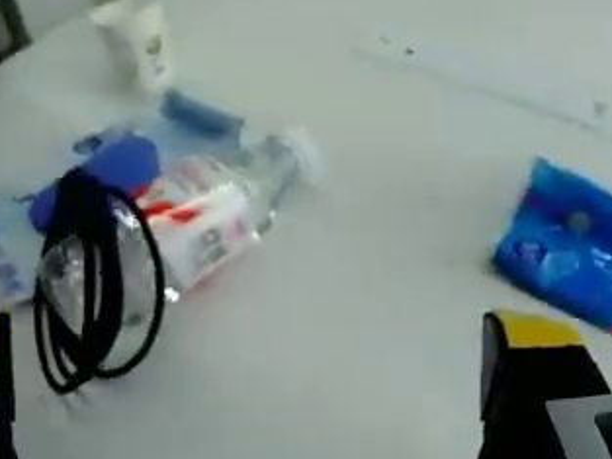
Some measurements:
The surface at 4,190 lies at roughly 0.279 metres from the camera.
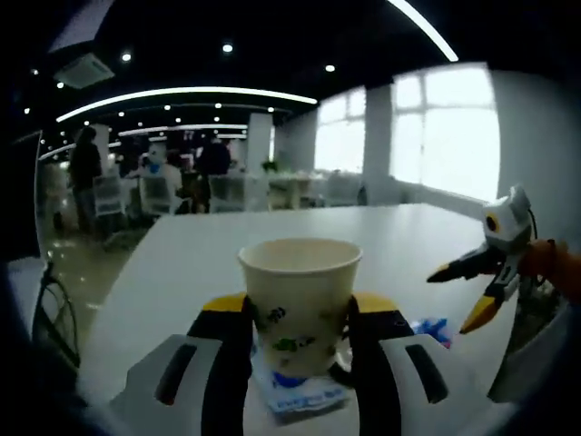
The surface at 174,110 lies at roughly 4.221 metres from the camera.
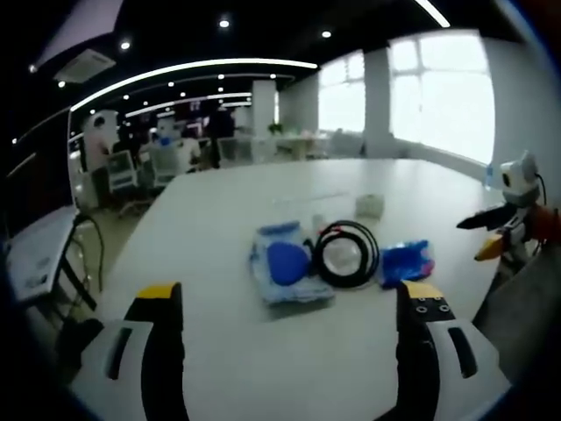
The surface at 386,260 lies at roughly 0.273 metres from the camera.
